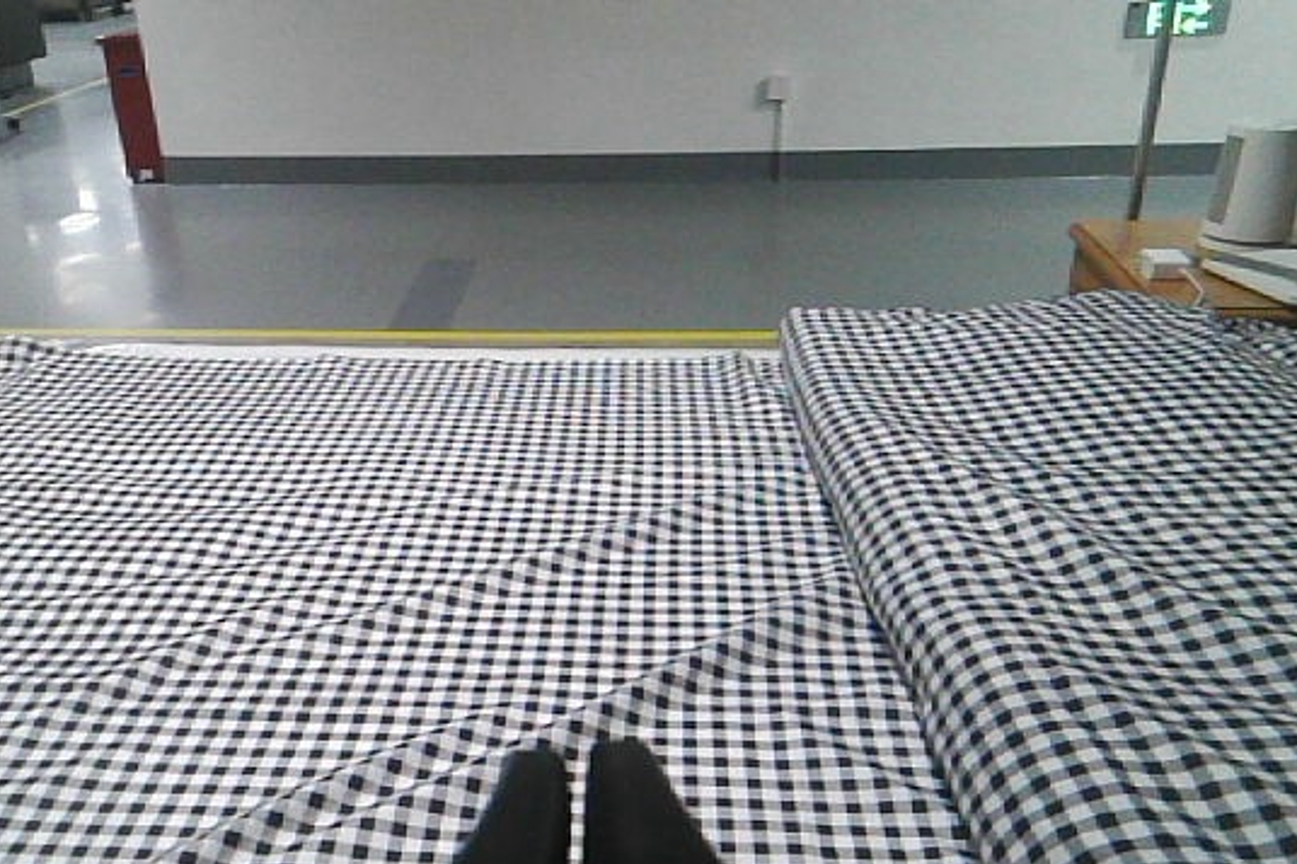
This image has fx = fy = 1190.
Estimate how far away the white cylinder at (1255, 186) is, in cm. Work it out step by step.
Actual size ≈ 17.7 cm
Edge pixels: (1244, 243), (1268, 128)
Size in the image = √((1268 − 1244)² + (243 − 128)²) = 117 px
Distance from the camera = focal length × actual size ÷ size in the image = 1190 × 17.7 ÷ 117 = 180.0 cm
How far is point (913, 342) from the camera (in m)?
1.329
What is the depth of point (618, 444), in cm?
129.3
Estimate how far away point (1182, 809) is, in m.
0.642
